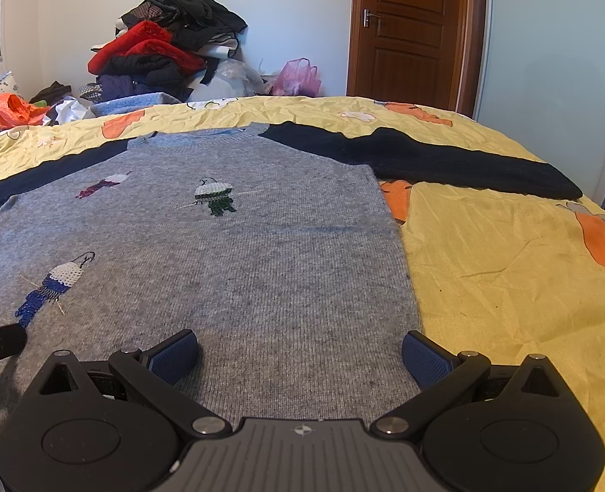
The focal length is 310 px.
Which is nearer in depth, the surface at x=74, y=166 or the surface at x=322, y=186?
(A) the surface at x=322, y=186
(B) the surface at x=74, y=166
A

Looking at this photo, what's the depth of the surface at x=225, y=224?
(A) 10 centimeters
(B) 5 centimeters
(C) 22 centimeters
C

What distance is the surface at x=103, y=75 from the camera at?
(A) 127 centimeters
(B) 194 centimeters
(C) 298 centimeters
A

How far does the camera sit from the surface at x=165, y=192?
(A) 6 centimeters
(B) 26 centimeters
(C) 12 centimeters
B

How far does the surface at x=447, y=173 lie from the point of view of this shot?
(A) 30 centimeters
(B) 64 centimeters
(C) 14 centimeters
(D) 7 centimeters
A

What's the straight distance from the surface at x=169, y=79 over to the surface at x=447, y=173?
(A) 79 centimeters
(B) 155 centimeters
B

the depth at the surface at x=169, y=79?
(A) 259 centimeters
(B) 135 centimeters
B

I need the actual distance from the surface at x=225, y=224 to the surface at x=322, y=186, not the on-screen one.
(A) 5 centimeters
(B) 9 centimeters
B

